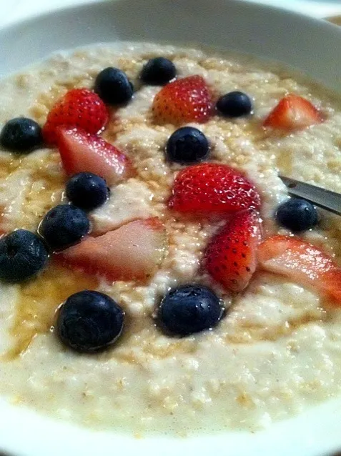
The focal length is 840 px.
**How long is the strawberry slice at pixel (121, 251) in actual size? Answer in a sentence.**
My estimate is 2.6 centimetres.

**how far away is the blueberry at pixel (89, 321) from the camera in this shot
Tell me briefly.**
Estimated at 19.8 centimetres.

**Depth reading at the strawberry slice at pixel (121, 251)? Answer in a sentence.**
That's 21.6 centimetres.

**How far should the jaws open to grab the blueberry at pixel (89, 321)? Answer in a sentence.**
It measures about 1.6 centimetres.

